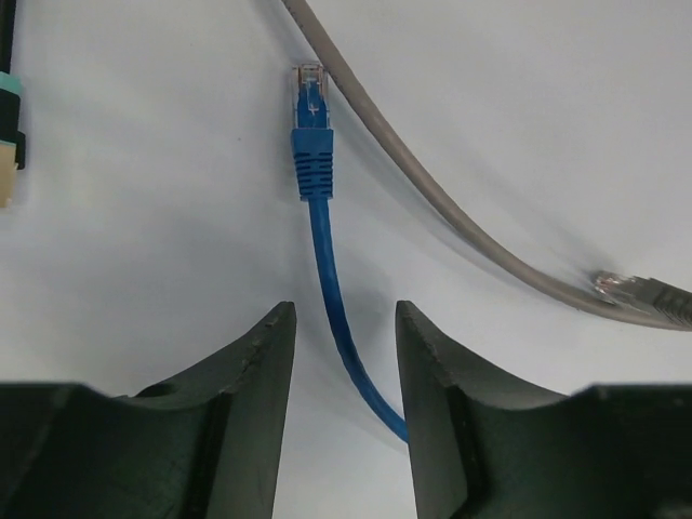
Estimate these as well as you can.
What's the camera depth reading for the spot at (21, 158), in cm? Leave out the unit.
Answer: 14.2
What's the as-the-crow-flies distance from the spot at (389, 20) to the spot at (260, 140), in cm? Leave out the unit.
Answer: 5.8
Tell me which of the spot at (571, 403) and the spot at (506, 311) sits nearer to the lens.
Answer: spot at (571, 403)
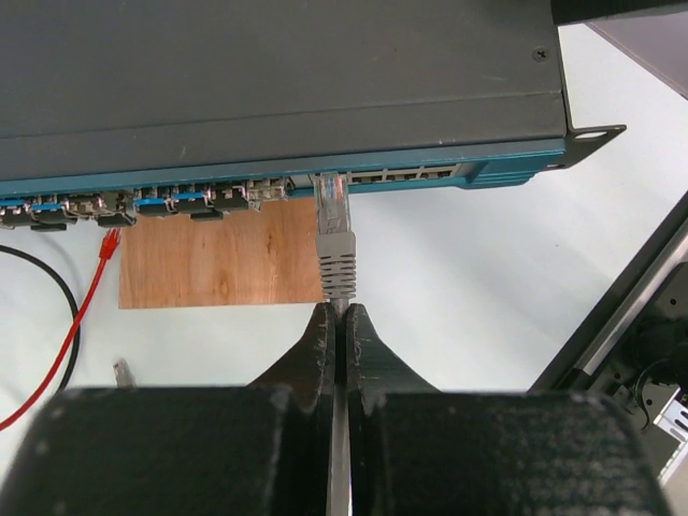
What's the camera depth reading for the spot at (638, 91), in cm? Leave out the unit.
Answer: 47.6
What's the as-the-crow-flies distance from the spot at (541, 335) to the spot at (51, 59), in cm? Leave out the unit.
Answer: 45.7
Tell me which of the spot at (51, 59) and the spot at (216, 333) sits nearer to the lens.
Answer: spot at (51, 59)
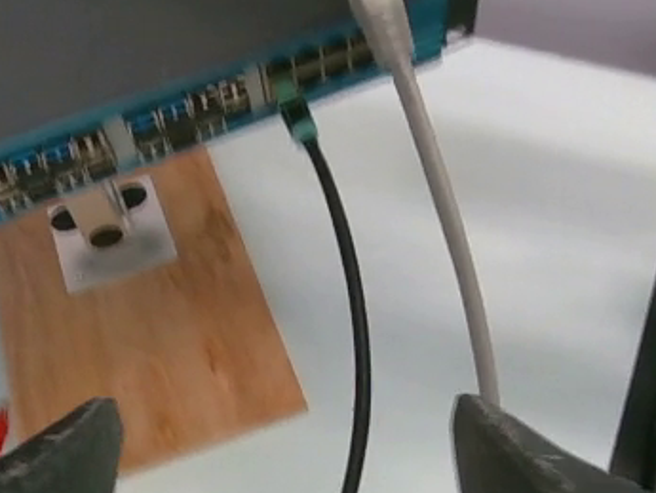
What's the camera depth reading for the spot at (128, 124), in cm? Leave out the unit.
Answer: 33.2
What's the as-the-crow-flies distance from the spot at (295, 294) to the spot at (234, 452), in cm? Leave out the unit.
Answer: 14.7
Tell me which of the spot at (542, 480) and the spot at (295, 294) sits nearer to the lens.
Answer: spot at (542, 480)
